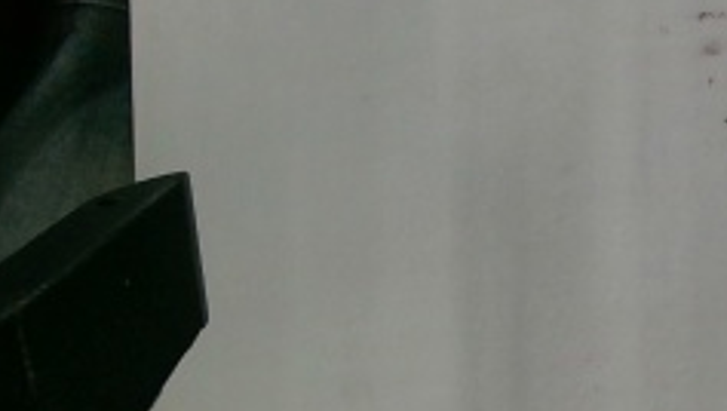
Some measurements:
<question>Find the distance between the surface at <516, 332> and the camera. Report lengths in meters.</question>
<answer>0.202 meters</answer>
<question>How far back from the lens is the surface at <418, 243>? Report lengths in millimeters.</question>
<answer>209 millimeters</answer>
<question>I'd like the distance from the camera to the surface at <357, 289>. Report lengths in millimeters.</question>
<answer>214 millimeters</answer>
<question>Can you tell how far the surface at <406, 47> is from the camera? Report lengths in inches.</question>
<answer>8.2 inches</answer>
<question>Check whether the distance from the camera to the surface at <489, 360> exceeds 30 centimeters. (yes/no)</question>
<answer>No</answer>
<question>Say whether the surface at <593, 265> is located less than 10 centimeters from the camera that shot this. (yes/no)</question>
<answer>No</answer>
